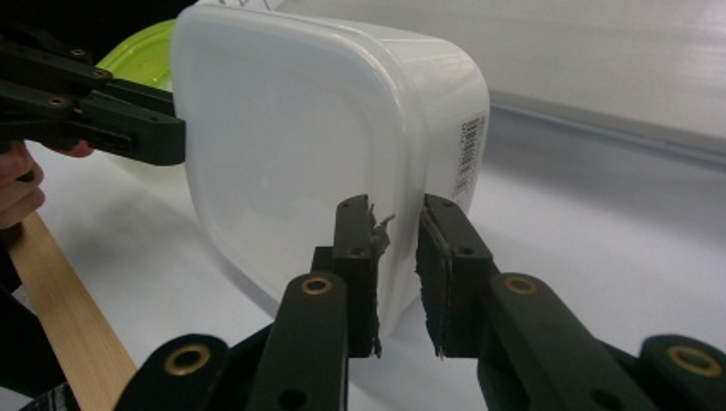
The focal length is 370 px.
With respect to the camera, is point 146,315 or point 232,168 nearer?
point 232,168

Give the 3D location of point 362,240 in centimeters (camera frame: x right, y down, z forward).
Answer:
(0.0, 0.8, 8.0)

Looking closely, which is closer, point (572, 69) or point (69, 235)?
point (572, 69)

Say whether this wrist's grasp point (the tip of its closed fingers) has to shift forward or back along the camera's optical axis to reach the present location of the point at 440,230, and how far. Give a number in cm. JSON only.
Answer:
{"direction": "back", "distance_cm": 2.8}

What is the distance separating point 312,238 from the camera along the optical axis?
0.513ft

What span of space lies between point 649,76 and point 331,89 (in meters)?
0.179

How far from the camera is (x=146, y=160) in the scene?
0.167 meters

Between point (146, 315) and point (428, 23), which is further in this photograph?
point (428, 23)

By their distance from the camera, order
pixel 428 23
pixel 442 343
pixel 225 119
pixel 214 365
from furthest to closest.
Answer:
pixel 428 23 > pixel 225 119 > pixel 442 343 > pixel 214 365

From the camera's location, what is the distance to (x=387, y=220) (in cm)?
10.3

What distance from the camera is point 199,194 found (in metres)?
0.199

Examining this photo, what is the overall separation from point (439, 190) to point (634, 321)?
0.101 meters

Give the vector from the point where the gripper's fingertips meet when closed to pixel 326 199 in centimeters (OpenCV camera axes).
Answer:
(-2.2, -0.9, 2.3)

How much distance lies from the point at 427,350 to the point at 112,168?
12.04 inches

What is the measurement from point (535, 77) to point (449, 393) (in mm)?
173

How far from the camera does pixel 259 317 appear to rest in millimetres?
200

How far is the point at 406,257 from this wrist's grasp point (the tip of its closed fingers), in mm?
10

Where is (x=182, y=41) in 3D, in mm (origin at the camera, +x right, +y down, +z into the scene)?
(-78, -71, 161)

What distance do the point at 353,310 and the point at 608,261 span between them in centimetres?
14.0

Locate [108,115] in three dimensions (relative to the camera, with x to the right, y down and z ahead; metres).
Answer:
(-0.106, -0.037, 0.154)

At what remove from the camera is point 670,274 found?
0.497 feet

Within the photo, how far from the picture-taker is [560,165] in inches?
7.63

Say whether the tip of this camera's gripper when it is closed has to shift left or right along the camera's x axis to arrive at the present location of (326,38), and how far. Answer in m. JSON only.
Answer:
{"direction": "left", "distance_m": 0.018}

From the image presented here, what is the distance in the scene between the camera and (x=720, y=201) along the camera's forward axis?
0.161m

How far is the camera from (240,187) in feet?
0.580

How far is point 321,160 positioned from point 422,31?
0.618 ft

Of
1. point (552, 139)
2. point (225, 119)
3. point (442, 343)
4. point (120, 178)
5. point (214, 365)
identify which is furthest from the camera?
point (120, 178)
